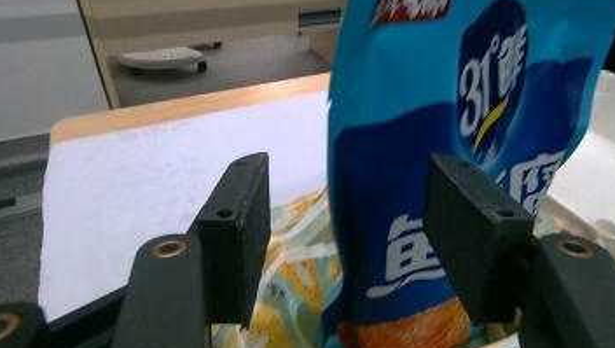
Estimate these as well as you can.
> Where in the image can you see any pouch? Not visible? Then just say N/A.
<463, 83>
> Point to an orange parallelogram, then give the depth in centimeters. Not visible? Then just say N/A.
N/A
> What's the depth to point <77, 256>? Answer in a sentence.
Its depth is about 32 cm.
